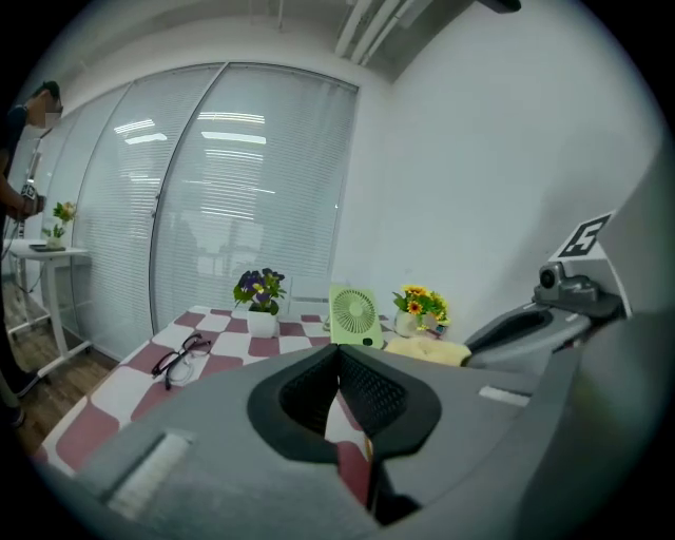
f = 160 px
camera to the spot at column 344, row 227 distance pls
Report lengths in centimetres. Format: JSON Answer: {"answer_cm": 90.2}
Are the camera and the spot at column 333, row 412 more than 31 cm apart? Format: JSON Answer: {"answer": false}
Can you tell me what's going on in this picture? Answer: A gray and black gripper reaches toward a table holding potted flowers, a small green fan and a pair of glasses, while a person stands off to the left near a white table.
If you stretched a string from the spot at column 243, row 215 straight to the cloth at column 426, row 351, how long would it be? Report lengths in centimetres. Format: JSON Answer: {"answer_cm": 91.4}
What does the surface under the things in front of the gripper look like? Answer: It's a table with a reddish-and-white checkered covering.
does the cloth at column 426, row 351 sit closer to the lens than the spot at column 302, row 272 does
Format: JSON Answer: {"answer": true}
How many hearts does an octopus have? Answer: An octopus has three hearts.
